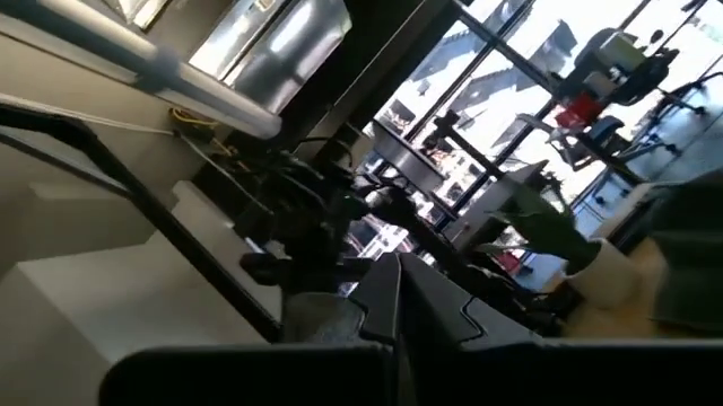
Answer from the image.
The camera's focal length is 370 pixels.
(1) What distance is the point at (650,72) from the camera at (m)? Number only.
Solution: 2.50
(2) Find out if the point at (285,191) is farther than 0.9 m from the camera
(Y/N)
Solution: N
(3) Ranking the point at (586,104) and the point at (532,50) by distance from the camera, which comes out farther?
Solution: point at (532,50)
